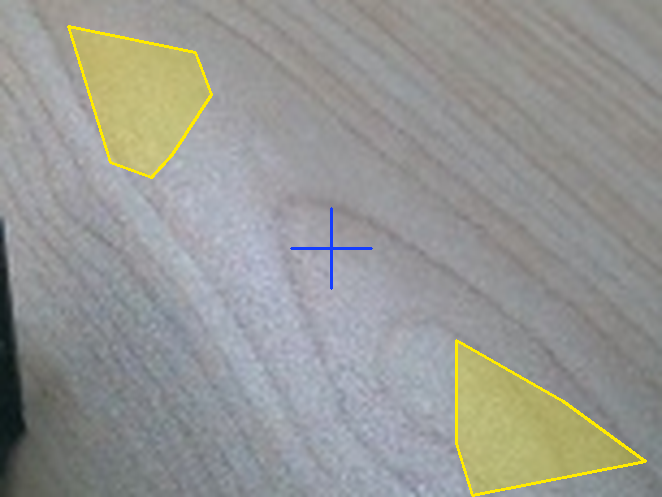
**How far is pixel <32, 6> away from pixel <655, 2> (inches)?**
3.3 inches.

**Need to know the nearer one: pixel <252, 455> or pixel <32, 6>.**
Pixel <252, 455>.

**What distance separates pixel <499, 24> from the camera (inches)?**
4.9 inches.

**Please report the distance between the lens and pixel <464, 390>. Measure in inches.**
4.0 inches.

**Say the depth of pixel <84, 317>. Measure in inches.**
4.2 inches.

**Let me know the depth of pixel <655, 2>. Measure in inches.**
5.0 inches.

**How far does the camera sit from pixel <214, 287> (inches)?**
4.2 inches.

